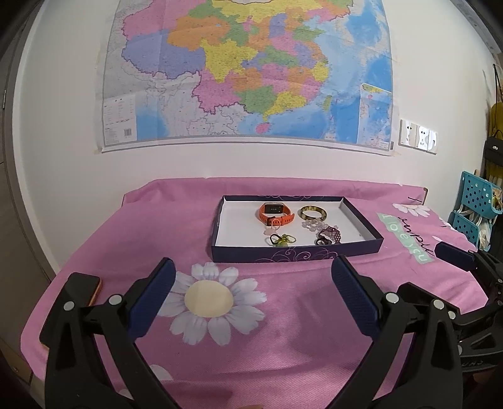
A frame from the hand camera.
Input: Ranking the objects by how close they appear to the image's bottom edge, closest first, does the orange watch rank above the map?
Output: yes
Input: Would a line sliding down from the top of the photo reach the map before the orange watch?
Output: yes
